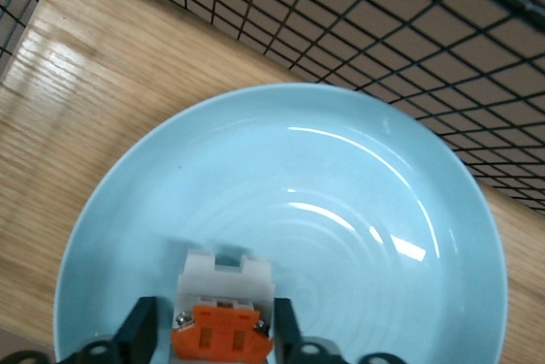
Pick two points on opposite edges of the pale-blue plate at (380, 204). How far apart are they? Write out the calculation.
Real span ~ 17.4 cm
Opposite edges: (66, 252), (501, 247)
Span in pixels = sqrt((501 - 66)**2 + (252 - 247)**2) = 435 px
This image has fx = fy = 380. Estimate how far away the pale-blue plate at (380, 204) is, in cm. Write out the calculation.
Depth = focal length * real span / span in pixels = 380 * 17.4 / 435 = 15.2 cm
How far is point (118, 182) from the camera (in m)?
0.139
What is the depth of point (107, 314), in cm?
15.4
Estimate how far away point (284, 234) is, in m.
0.162
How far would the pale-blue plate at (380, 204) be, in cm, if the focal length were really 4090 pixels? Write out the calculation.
Depth = focal length * real span / span in pixels = 4090 * 17.4 / 435 = 163.6 cm
